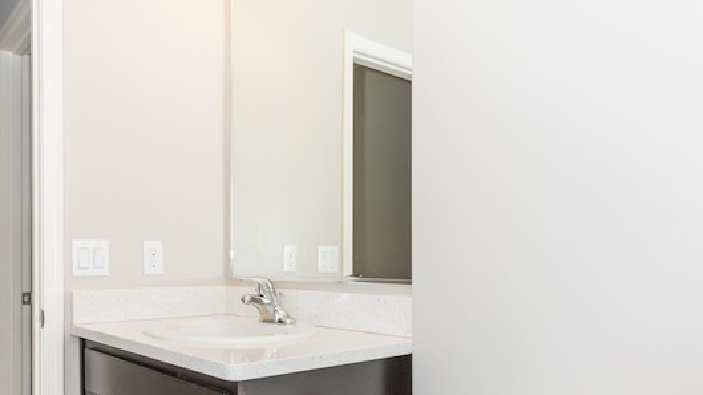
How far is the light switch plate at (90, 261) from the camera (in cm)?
180.1
